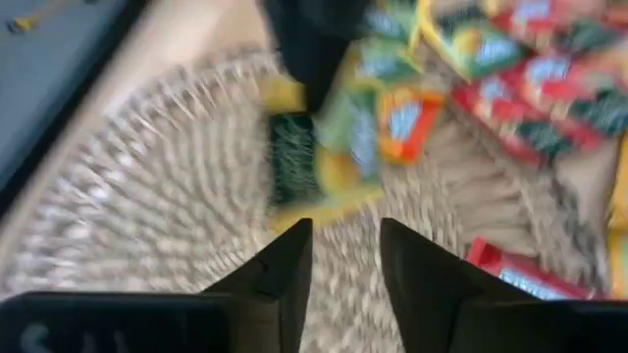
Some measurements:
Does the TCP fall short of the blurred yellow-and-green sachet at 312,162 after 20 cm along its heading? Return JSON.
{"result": false}

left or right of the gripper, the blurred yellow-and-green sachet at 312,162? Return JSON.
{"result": "left"}

